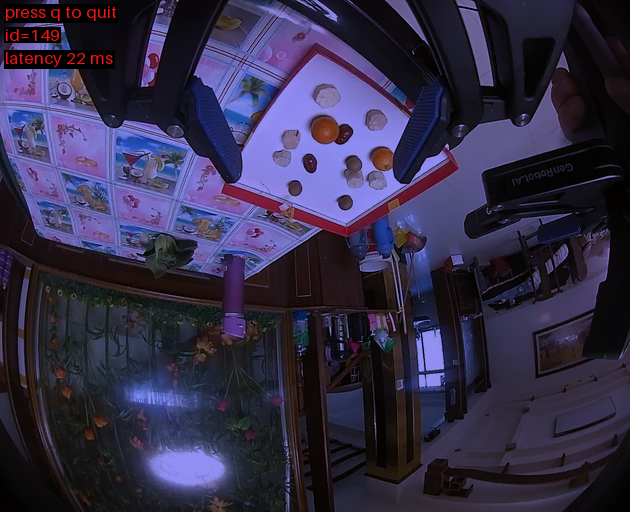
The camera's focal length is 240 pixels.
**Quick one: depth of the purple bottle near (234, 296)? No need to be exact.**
Roughly 595 millimetres

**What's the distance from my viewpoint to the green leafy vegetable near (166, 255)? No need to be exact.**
Roughly 466 millimetres

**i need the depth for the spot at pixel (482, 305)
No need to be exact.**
Roughly 3857 millimetres

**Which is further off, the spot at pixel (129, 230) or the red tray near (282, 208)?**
The spot at pixel (129, 230)

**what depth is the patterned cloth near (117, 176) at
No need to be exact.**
Roughly 292 millimetres

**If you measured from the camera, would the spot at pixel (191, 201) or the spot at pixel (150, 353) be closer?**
The spot at pixel (191, 201)

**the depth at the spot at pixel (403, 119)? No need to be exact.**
Roughly 254 millimetres

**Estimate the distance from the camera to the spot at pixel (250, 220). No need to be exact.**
Roughly 473 millimetres

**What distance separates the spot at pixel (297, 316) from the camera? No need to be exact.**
Roughly 1559 millimetres

